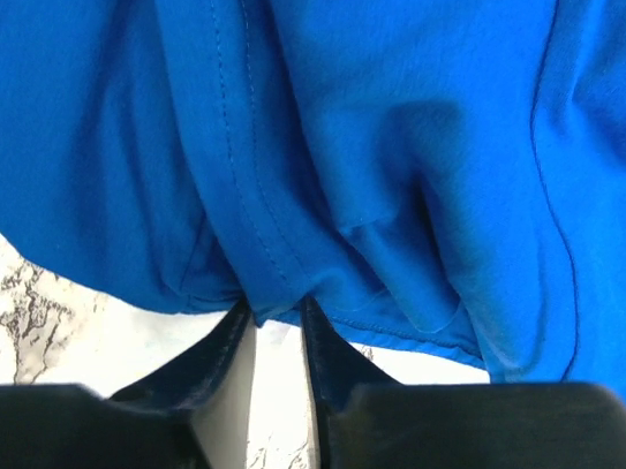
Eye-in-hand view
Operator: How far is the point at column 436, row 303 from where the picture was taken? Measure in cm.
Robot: Approximately 14.2 centimetres.
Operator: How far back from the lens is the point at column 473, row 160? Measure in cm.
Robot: Approximately 9.7 centimetres.
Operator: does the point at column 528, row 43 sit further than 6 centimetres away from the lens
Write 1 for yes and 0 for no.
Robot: 1
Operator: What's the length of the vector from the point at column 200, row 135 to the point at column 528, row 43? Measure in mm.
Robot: Approximately 80 millimetres.
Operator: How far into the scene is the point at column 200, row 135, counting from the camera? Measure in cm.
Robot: Approximately 11.4 centimetres.
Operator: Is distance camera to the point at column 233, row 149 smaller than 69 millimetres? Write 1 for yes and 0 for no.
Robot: 0
